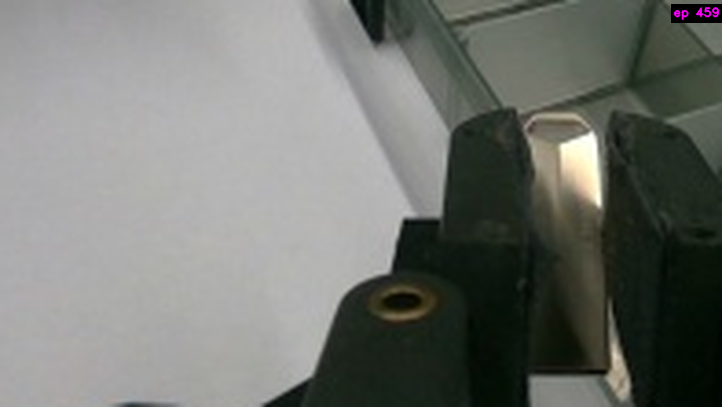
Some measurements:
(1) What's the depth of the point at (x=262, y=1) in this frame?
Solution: 28.6 centimeters
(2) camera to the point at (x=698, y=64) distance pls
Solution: 20.9 centimeters
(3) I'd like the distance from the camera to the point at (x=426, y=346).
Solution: 6.4 centimeters
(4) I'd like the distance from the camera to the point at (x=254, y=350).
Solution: 20.5 centimeters
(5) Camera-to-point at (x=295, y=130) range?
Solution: 24.8 centimeters
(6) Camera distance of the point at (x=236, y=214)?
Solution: 23.0 centimeters
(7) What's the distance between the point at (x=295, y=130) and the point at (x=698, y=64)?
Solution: 12.1 centimeters
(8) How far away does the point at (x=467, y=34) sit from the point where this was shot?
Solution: 20.8 centimeters
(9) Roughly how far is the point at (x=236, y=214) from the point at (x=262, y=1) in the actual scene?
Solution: 9.3 centimeters
